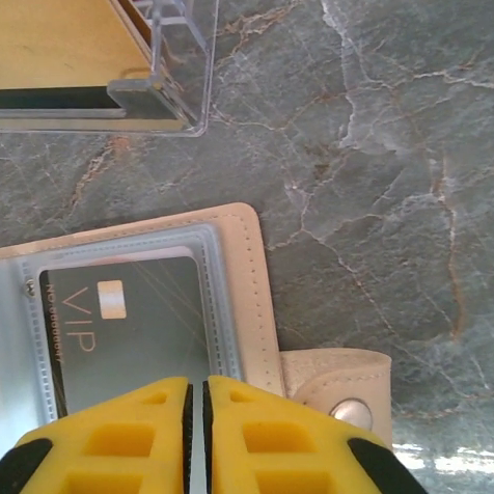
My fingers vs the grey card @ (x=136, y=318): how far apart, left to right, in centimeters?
1.8 cm left
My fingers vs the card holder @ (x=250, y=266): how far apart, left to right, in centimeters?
1.4 cm right
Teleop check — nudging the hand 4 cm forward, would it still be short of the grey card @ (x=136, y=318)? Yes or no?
No
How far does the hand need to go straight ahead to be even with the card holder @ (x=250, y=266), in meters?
0.025 m
